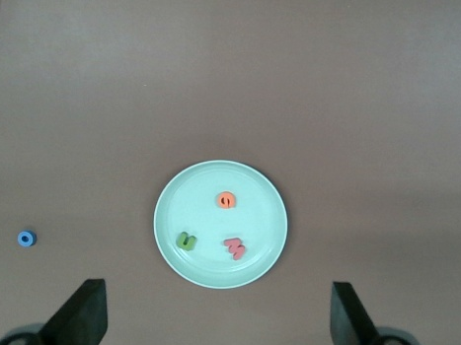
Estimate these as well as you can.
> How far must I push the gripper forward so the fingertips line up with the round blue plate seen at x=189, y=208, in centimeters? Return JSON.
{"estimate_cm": 41.4}
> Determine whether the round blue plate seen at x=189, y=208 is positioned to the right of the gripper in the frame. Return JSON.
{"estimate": false}
